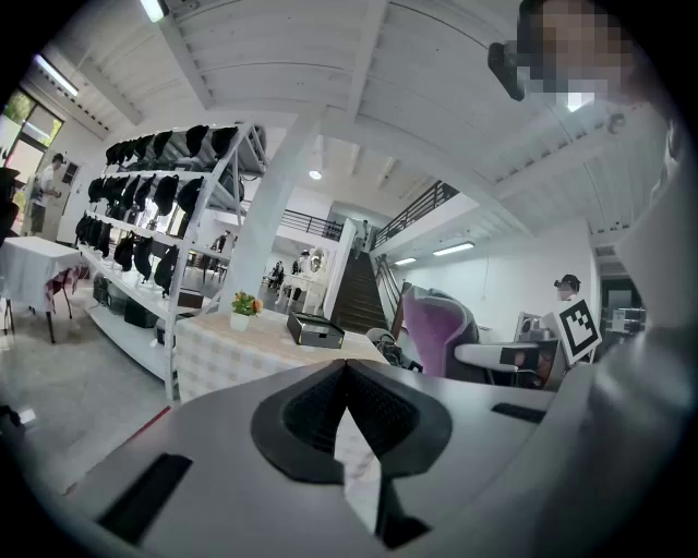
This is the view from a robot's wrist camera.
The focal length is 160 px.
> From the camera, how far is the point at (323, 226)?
6.51 m.
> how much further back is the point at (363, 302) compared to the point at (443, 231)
Around 1.05 m, I think.
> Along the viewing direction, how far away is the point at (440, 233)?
It's 3.16 m away.
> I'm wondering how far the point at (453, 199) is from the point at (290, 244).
They're about 5.47 m apart.
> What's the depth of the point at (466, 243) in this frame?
Maybe 2.81 m.
